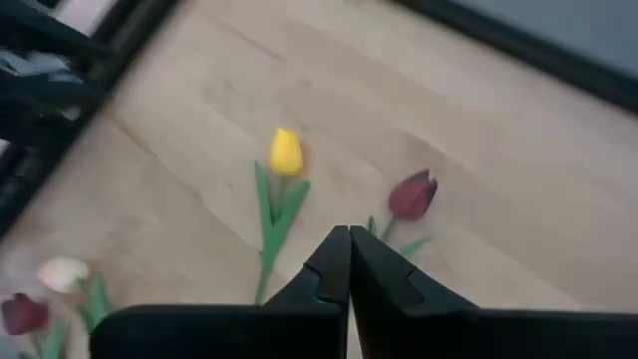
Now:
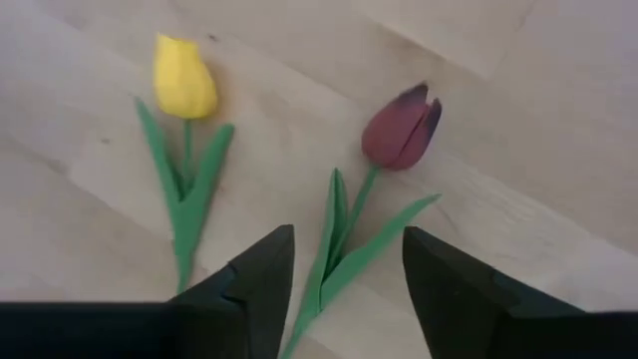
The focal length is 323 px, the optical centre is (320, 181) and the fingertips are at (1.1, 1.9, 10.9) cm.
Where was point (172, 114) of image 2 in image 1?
[278, 173]
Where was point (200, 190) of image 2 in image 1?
[284, 220]
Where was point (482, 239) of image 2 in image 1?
[458, 268]
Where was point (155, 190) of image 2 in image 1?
[255, 218]
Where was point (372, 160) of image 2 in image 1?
[393, 213]
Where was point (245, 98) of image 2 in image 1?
[319, 166]
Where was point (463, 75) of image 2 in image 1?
[455, 166]
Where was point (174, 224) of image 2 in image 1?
[264, 241]
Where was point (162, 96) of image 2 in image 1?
[275, 162]
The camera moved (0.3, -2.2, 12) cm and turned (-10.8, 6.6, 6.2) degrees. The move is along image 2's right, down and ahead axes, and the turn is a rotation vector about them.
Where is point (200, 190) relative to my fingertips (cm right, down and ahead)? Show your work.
Match in image 1: (284, 220)
Lens distortion: small
Corrected for the turn = (284, 220) rotated by (10.8, -6.6, -6.2) degrees = (247, 165)
Disparity in x = 247 - 200 = 47 px
Pixels from centre = 247 - 320 = -73 px
Depth = (focal length · move right - pixels from centre · move ahead) / disparity = (323 · 0.3 - (-73) · 12) / 47 = (96.9 - (-876)) / 47 = 972.9 / 47 = 20.7 cm
Right of the camera = (x - centre x) · depth / focal length = (200 - 320) · 20.7 / 323 = -7.7 cm
Down from the camera = (y - centre y) · depth / focal length = (190 - 181) · 20.7 / 323 = 0.6 cm
From the fingertips = (right, down, depth) - fingertips = (-7.7, 0.6, 20.7) - (1.1, 1.9, 10.9) = (-8.8, -1.3, 9.8) cm
Is that point where the fingertips would close? no
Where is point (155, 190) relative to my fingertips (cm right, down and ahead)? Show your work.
Match in image 1: (255, 218)
Lens distortion: small
Corrected for the turn = (255, 218) rotated by (10.8, -6.6, -6.2) degrees = (217, 166)
Disparity in x = 217 - 155 = 62 px
Pixels from centre = 217 - 320 = -103 px
Depth = (focal length · move right - pixels from centre · move ahead) / disparity = (323 · 0.3 - (-103) · 12) / 62 = (96.9 - (-1236)) / 62 = 1332.9 / 62 = 21.5 cm
Right of the camera ≈ -11.1 cm
Down from the camera ≈ 0.7 cm
From the fingertips = (right, down, depth) - fingertips = (-11.1, 0.7, 21.5) - (1.1, 1.9, 10.9) = (-12.2, -1.2, 10.6) cm
Is that point where the fingertips would close? no
